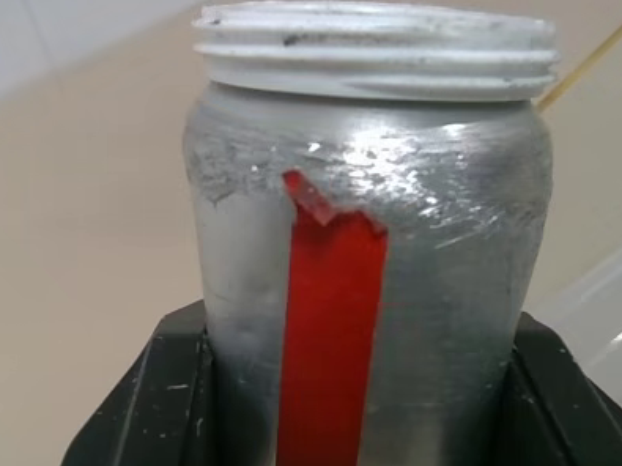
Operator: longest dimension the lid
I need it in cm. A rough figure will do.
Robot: 4 centimetres
